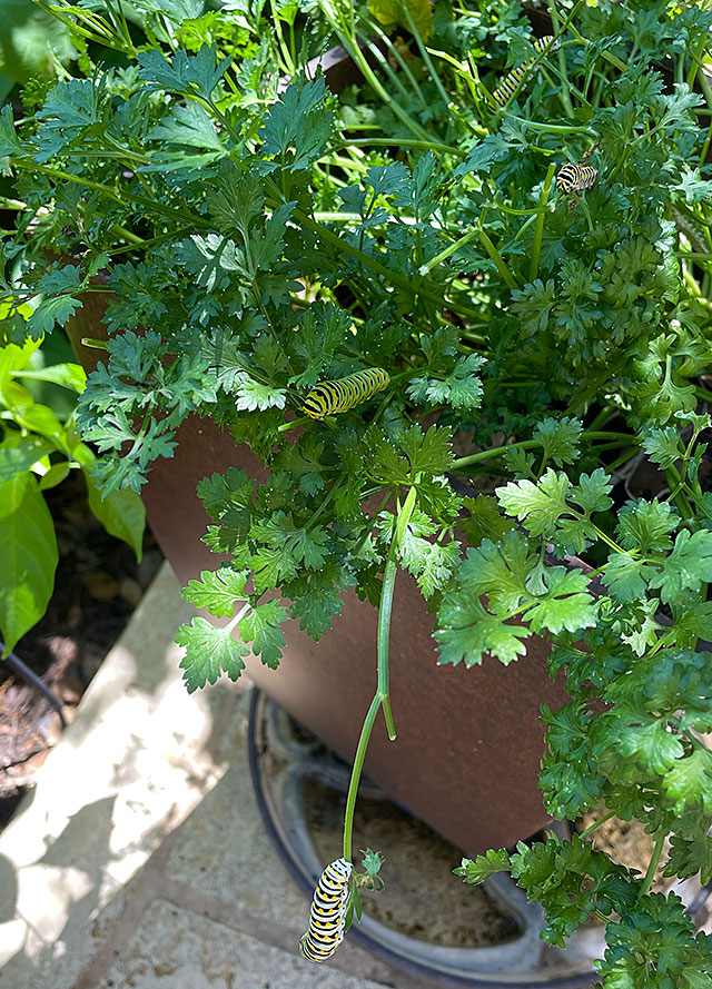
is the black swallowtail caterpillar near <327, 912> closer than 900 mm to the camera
Yes
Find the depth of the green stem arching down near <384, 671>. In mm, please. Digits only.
488
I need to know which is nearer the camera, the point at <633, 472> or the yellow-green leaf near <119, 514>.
point at <633, 472>
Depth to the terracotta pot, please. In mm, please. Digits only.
719
